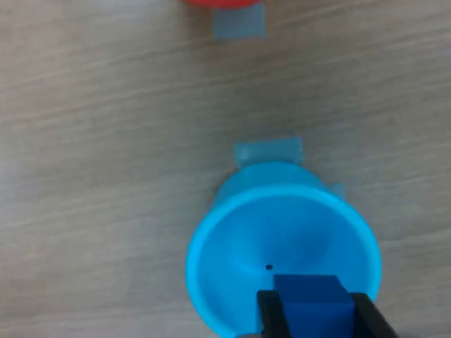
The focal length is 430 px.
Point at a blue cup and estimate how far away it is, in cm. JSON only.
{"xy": [281, 247], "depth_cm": 29.8}
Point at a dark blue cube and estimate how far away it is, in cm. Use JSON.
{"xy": [309, 304], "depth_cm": 14.6}
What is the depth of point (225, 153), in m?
0.283
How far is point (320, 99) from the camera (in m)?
0.270
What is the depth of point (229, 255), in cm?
29.5
